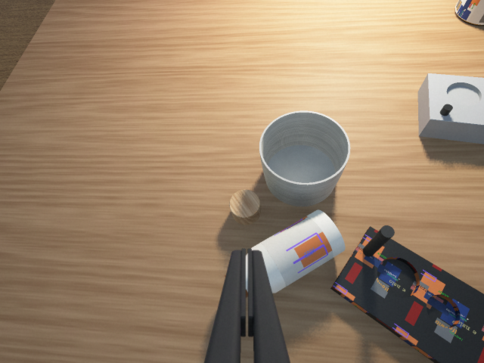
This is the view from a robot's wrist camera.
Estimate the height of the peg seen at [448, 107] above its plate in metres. 0.010
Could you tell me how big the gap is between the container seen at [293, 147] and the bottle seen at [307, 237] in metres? 0.017
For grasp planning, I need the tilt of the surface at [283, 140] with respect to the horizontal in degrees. 86
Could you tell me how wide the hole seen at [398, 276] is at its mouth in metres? 0.041
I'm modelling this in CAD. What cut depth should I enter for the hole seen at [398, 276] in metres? 0.009
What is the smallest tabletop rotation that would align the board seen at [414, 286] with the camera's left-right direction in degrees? 38
